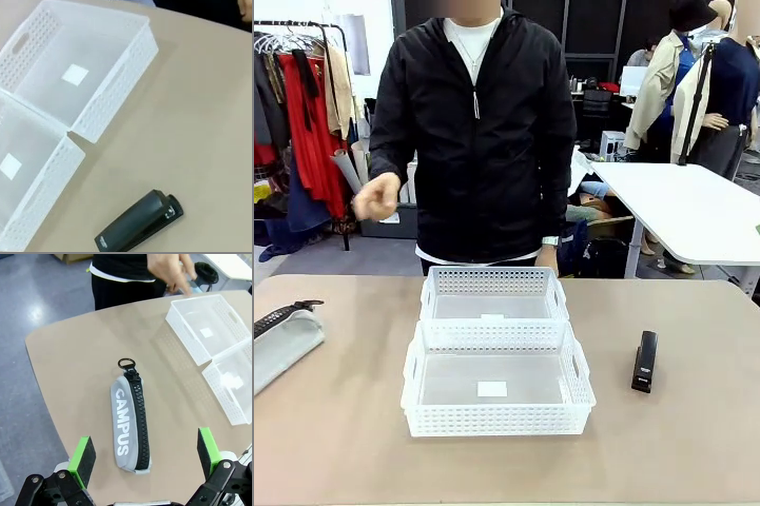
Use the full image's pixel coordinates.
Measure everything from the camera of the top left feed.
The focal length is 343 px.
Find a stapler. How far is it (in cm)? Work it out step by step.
Pixel: (139, 224)
Opposite edges: (98, 248), (174, 198)
Span in pixels = √((174 − 98)² + (248 − 198)²) = 91 px
Physical span ≈ 11.9 cm
Distance = focal length × physical span / span in pixels = 343 × 11.9 / 91 = 44.9 cm
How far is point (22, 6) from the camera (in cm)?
80.7
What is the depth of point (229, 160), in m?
0.438
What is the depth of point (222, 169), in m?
0.438
